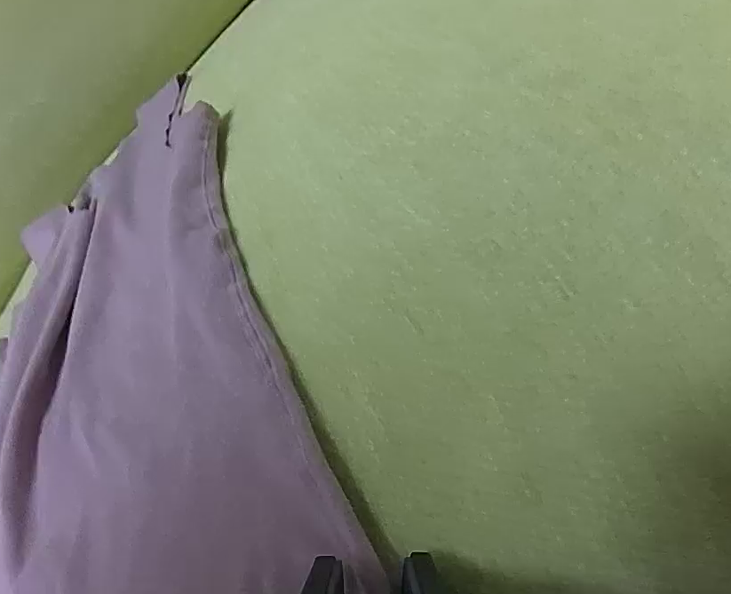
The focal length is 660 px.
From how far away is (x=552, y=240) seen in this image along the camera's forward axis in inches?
8.17

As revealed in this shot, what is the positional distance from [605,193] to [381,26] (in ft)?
0.69

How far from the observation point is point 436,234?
0.24 meters

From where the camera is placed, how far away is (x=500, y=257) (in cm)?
21.7

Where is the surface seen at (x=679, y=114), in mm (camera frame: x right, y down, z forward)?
(103, -66, 200)

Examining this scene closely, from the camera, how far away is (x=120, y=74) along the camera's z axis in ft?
2.09

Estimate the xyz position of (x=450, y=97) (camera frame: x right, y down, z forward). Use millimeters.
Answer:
(36, -88, 279)

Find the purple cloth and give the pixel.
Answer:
(140, 388)

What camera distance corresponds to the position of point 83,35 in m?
0.60

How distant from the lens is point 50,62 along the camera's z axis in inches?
23.59

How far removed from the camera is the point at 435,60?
11.91 inches

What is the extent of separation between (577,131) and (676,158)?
4.1cm

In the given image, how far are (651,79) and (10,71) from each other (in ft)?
2.01

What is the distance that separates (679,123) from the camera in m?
0.20

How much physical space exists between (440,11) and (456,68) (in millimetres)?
62
